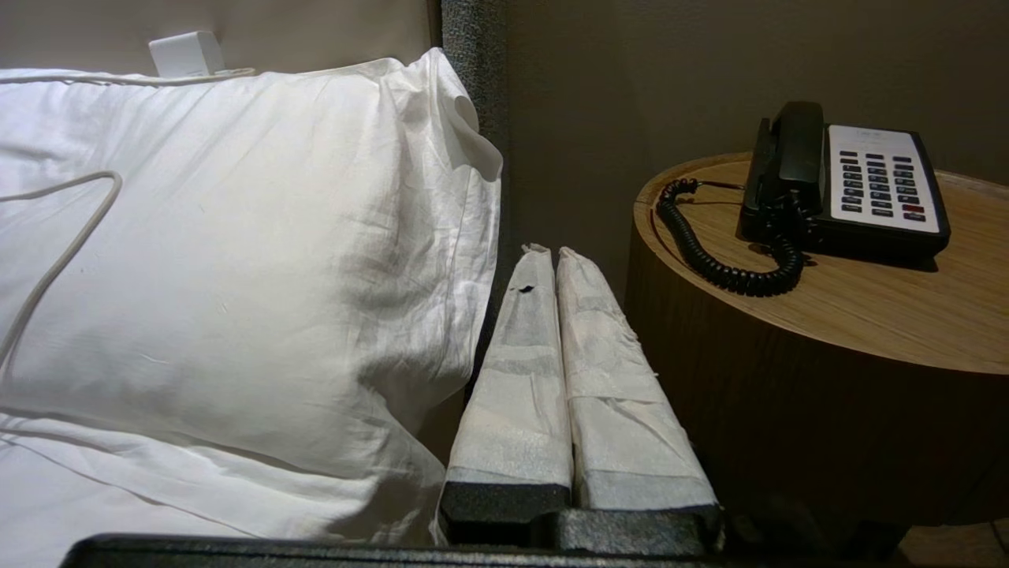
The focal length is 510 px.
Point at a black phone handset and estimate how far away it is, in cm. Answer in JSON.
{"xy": [800, 211], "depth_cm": 42.3}
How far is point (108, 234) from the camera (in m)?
0.33
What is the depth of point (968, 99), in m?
0.69
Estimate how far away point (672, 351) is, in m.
0.44
